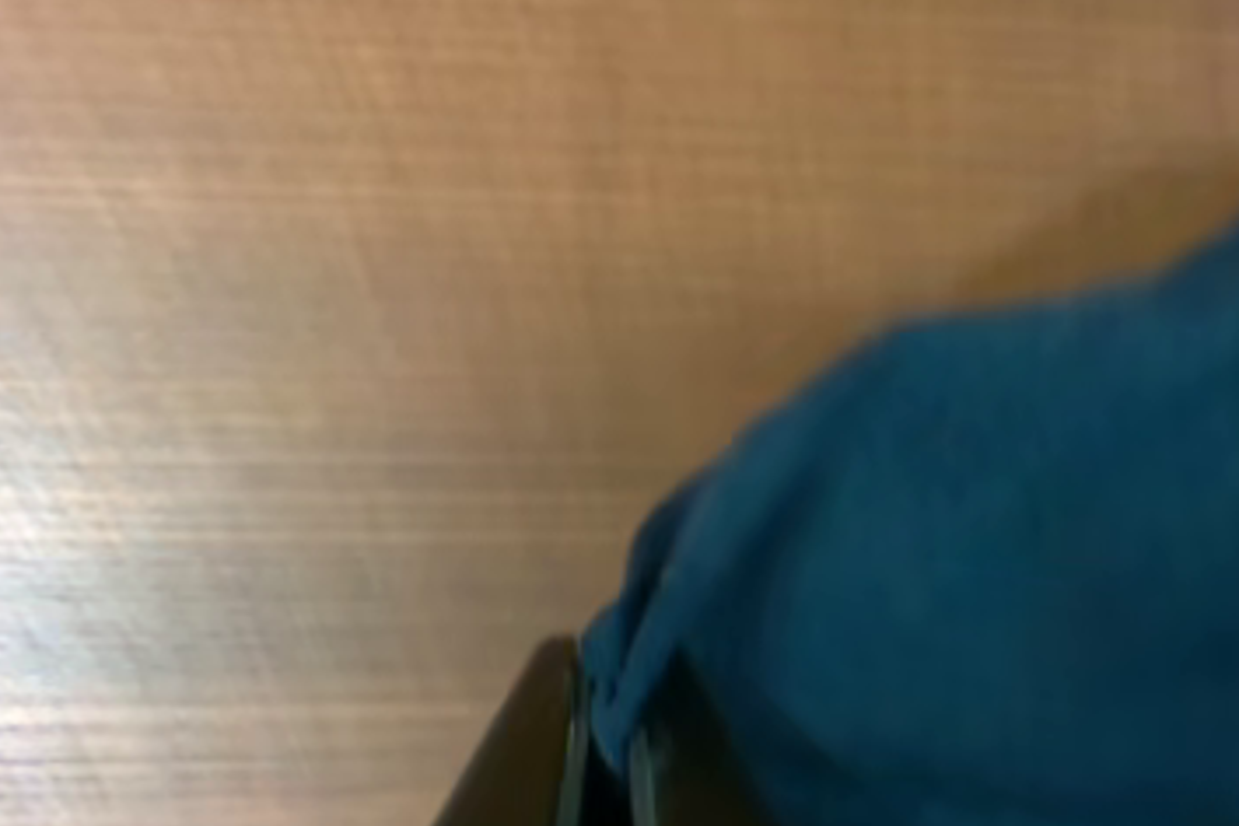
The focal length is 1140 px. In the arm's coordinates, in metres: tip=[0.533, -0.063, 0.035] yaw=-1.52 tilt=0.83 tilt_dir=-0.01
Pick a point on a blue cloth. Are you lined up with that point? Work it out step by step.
Blue cloth: pixel (1191, 603)
Where the gripper would land if lowered straight down: (587, 706)
Gap right in the image ≈ 0.082 m
Gap up in the image ≈ 0.014 m
Image right, in the arm's axes = (cos(yaw), sin(yaw)) = (cos(-1.52), sin(-1.52)) = (0.051, -0.999)
Image up, in the arm's axes = (-sin(yaw), cos(yaw)) = (0.999, 0.051)
Move = gap right · image right + gap up · image up = 0.082 · (0.051, -0.999) + 0.014 · (0.999, 0.051) = (0.018, -0.081) m
Target = tip + move = (0.533, -0.063) + (0.018, -0.081) = (0.551, -0.144) m
Length of the move = √(0.018² + (-0.081)²) = 0.083 m
Lined up (within 0.02 m)? 0.083 ≥ 0.02, so no
